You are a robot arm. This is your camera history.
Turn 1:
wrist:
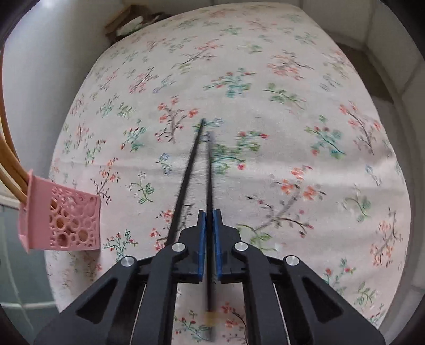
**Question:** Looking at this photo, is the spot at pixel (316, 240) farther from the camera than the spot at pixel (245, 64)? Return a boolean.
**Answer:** False

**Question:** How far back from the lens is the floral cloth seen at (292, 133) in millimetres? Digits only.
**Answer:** 126

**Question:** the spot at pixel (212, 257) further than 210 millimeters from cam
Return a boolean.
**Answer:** False

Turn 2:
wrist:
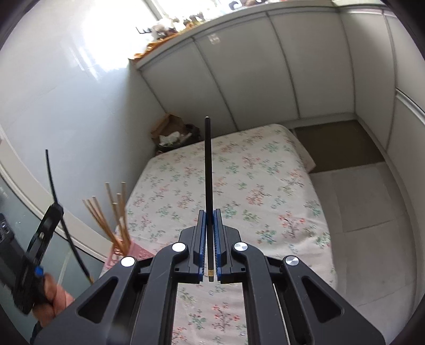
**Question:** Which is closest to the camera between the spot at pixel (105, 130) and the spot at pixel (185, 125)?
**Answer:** spot at pixel (105, 130)

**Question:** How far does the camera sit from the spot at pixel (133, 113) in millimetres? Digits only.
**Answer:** 774

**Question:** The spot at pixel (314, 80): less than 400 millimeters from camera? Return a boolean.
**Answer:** False

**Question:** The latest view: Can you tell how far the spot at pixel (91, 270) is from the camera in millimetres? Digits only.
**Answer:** 375

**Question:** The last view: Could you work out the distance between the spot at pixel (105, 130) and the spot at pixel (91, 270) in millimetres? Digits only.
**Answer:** 586

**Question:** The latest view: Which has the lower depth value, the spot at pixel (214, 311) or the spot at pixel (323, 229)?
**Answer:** spot at pixel (214, 311)

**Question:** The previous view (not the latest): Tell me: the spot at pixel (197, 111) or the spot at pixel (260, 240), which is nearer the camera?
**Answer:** spot at pixel (260, 240)

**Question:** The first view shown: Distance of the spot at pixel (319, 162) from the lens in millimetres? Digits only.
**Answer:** 113

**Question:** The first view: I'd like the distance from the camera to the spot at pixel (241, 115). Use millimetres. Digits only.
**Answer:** 142

